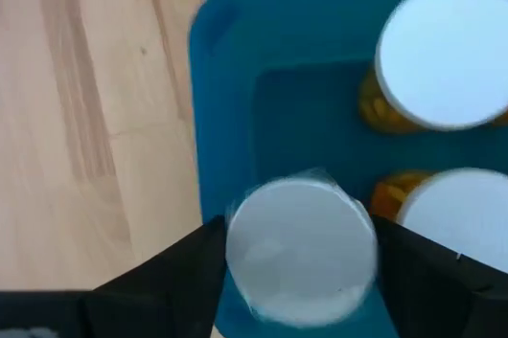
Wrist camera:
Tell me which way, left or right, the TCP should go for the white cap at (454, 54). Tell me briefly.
Right, I think.
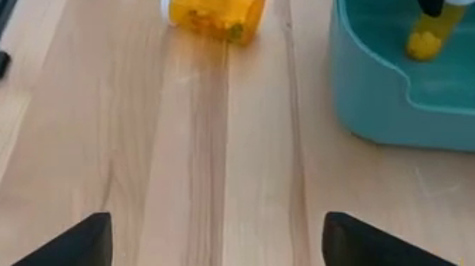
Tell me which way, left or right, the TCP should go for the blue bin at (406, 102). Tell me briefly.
Right, I think.
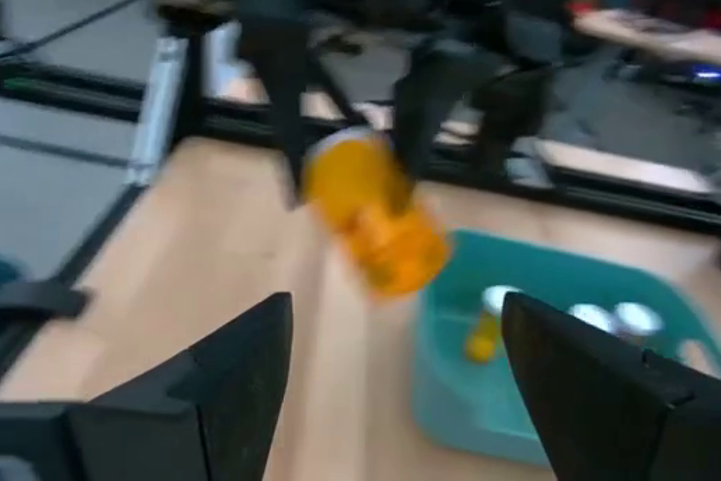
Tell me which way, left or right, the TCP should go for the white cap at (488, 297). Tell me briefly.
Right, I think.
